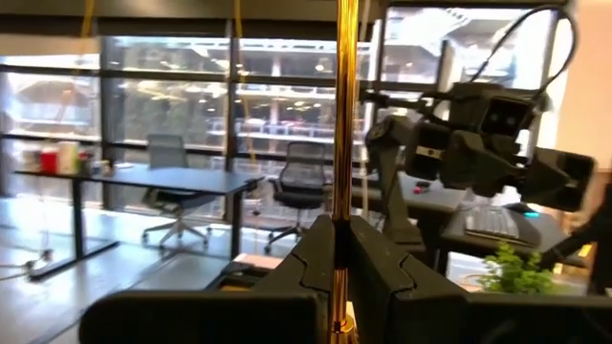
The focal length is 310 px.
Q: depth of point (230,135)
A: Point (230,135) sits about 3.54 meters away.
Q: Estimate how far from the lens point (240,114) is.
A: I'd say 3.49 meters.
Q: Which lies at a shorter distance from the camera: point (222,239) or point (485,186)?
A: Point (485,186) is the nearer one.
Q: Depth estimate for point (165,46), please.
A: About 3.50 meters.
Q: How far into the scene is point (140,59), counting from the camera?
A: 3.57 meters.
